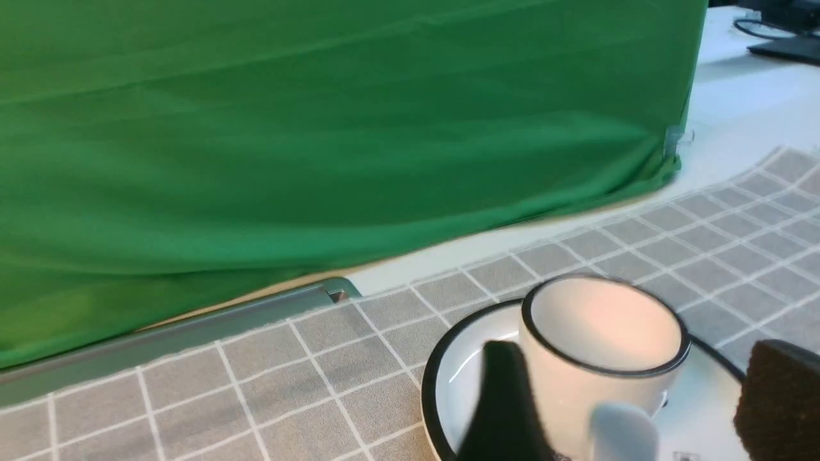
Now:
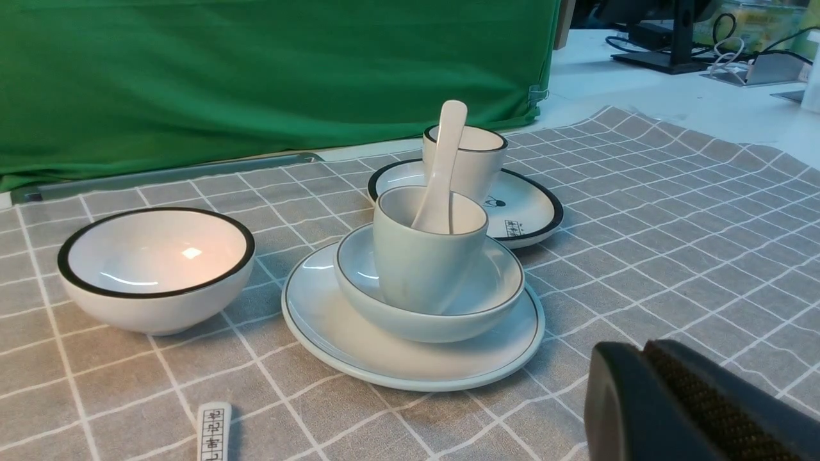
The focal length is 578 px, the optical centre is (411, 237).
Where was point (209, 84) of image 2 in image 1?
[169, 205]
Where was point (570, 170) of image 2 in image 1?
[754, 288]
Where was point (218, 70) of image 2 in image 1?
[180, 183]
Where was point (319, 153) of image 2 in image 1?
[353, 278]
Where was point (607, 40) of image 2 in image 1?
[735, 23]
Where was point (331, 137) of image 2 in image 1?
[370, 250]
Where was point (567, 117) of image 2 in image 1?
[719, 164]
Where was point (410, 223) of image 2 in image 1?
out of view
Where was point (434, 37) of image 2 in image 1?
[525, 82]
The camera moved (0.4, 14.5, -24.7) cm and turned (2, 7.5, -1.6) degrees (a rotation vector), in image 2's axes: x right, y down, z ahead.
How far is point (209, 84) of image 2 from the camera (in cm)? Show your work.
In image 1: (169, 205)
Lens distortion: small
Without the rotation = (169, 205) rotated by (-2, -7.5, 1.6) degrees = (76, 215)
Parallax in x = 76 - 209 = -133 px
Pixels from centre = 76 - 411 = -335 px
Depth = (focal length * move right - pixels from centre * move ahead) / parallax = (578 * 0.4 - (-335) * (-24.7)) / (-133) = (231.2 - 8274.5) / (-133) = -8043.3 / (-133) = 60.5 cm
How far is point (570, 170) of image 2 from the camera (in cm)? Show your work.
In image 1: (754, 288)
Lens distortion: small
Without the rotation = (754, 288) rotated by (-2, -7.5, 1.6) degrees = (658, 312)
Parallax in y = 312 - 170 = 142 px
Pixels from centre = 312 - 237 = 75 px
Depth = (focal length * move down - pixels from centre * move ahead) / parallax = (578 * 14.5 - 75 * (-24.7)) / 142 = (8381 - (-1852.5)) / 142 = 10233.5 / 142 = 72.1 cm
